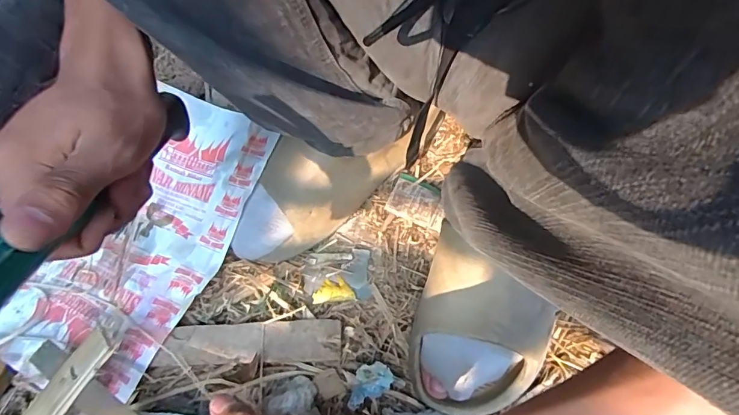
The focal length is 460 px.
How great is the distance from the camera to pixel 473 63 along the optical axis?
308mm

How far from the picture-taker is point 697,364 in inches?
3.32

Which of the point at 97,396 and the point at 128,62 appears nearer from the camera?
the point at 128,62

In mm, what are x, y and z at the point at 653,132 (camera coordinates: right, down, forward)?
(52, -14, 83)

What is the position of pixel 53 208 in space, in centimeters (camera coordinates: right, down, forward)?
(-13.7, 0.0, 19.9)

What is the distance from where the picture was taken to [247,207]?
0.439 metres

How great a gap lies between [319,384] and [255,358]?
58 mm

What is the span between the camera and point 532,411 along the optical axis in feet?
0.698

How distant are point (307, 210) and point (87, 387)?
0.726 ft

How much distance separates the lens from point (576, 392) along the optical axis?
212 millimetres

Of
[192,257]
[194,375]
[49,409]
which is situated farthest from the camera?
[192,257]

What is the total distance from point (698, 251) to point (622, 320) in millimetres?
52

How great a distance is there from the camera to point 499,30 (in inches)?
10.65

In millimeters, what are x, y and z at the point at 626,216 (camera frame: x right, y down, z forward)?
(46, 2, 82)

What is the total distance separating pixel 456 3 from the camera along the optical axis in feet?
1.047

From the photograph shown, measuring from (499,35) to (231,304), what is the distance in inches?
12.55

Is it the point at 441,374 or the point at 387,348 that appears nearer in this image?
the point at 441,374

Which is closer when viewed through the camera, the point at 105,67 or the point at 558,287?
the point at 558,287

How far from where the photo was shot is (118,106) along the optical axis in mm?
233

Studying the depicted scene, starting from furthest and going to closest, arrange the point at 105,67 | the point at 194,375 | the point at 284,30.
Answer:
the point at 194,375
the point at 284,30
the point at 105,67

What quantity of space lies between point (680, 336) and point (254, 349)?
351 millimetres

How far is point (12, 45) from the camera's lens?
0.400 m

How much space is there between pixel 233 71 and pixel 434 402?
287 millimetres
